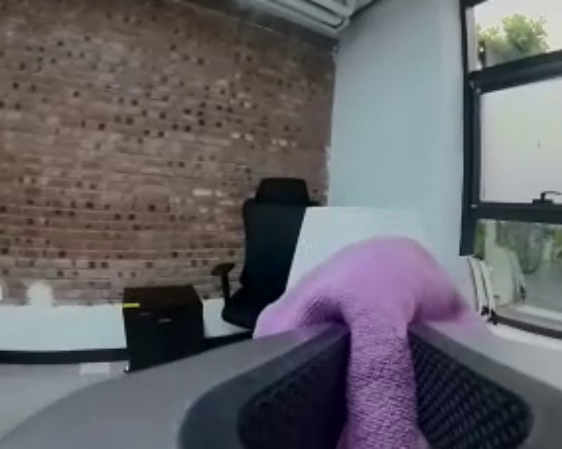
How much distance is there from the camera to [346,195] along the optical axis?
2239 mm

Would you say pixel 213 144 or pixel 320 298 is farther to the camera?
pixel 213 144

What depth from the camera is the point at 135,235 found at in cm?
188.8

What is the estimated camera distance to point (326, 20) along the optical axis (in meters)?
1.958

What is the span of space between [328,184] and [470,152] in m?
1.203

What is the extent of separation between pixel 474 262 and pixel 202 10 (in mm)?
2397

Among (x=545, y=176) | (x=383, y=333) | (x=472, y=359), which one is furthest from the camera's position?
(x=545, y=176)

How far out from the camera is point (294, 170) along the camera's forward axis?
2.302 meters

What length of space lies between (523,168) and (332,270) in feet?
5.663

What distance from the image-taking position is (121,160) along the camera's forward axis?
5.893 feet

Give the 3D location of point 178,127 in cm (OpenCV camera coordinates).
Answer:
(-68.2, -60.7, 190.7)

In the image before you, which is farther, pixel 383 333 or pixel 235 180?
pixel 235 180

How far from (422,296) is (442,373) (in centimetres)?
3.4

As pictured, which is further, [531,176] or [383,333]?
[531,176]

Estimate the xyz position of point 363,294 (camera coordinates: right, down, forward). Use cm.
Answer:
(2.8, 2.5, 10.2)

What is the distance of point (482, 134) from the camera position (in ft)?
4.750

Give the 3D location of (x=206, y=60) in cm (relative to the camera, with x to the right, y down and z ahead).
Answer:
(-56.4, -109.5, 190.4)

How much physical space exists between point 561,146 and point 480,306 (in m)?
0.959

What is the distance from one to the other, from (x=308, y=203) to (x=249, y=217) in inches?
15.15

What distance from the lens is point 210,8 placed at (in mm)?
1844

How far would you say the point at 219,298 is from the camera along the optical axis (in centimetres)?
216.7

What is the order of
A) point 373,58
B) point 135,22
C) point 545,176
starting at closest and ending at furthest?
point 545,176 → point 135,22 → point 373,58

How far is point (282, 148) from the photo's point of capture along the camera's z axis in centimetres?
223.7
